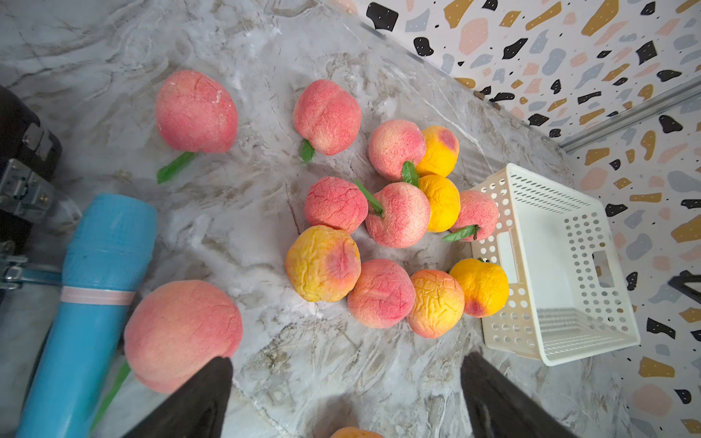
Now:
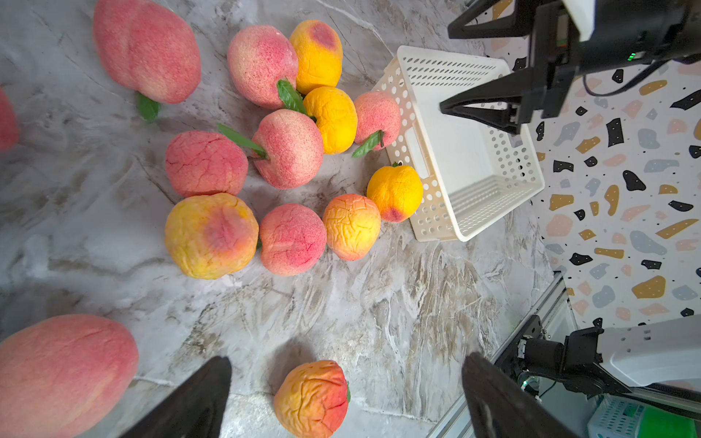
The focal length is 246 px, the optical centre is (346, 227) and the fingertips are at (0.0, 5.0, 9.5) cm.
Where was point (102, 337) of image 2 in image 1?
[229, 311]
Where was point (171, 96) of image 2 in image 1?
[329, 149]
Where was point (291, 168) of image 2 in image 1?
[402, 230]
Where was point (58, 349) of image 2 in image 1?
[204, 307]
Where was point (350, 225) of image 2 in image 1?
[437, 300]
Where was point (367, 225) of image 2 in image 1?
[453, 307]
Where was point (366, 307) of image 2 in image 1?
[421, 395]
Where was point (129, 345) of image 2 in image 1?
[240, 329]
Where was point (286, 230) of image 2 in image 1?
[386, 281]
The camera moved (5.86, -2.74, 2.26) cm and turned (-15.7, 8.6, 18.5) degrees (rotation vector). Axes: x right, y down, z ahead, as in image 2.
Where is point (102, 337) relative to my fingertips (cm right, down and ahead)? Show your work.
Match in image 1: (229, 311)
Lens distortion: small
Corrected for the turn = (229, 311) rotated by (15.7, -8.6, -18.5) degrees = (215, 283)
Parallax in x = 215 − 102 = 113 px
Pixels from centre = 215 − 346 = -131 px
Depth = (focal length × move right − pixels from centre × move ahead) / parallax = (246 × 5.86 − (-131) × 2.26) / 113 = (1441.56 − (-296.06)) / 113 = 1737.62 / 113 = 15.4 cm
Right of the camera ≈ -15.3 cm
Down from the camera ≈ 6.4 cm
Offset = (right, down, depth) − fingertips = (-15.3, 6.4, 15.4) − (0.0, 5.0, 9.5) = (-15.3, 1.4, 5.9) cm
Would closing now pinch that exact spot? no
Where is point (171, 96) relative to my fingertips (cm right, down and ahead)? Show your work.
Match in image 1: (329, 149)
Lens distortion: small
Corrected for the turn = (329, 149) rotated by (15.7, -8.6, -18.5) degrees = (246, 81)
Parallax in x = 246 − 171 = 75 px
Pixels from centre = 246 − 346 = -100 px
Depth = (focal length × move right − pixels from centre × move ahead) / parallax = (246 × 5.86 − (-100) × 2.26) / 75 = (1441.56 − (-226)) / 75 = 1667.56 / 75 = 22.2 cm
Right of the camera ≈ -15.8 cm
Down from the camera ≈ -11.1 cm
Offset = (right, down, depth) − fingertips = (-15.8, -11.1, 22.2) − (0.0, 5.0, 9.5) = (-15.8, -16.1, 12.7) cm
Would closing now pinch that exact spot? no
